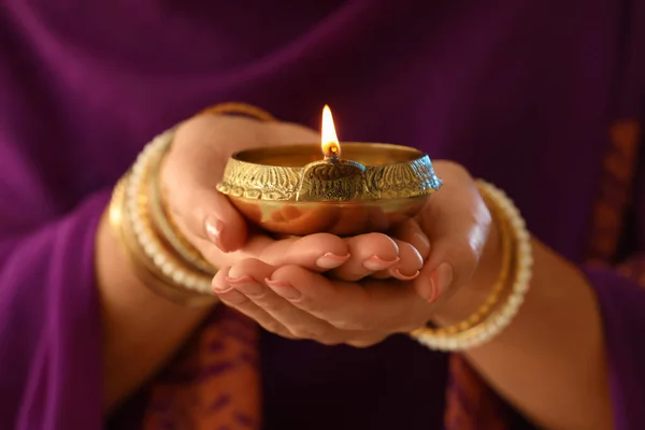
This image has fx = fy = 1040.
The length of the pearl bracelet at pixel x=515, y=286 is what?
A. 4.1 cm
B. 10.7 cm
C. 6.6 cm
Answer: C
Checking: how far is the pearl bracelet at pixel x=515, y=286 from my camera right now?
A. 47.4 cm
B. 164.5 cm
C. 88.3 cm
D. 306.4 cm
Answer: A
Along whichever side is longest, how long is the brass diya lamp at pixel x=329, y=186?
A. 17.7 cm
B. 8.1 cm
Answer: B
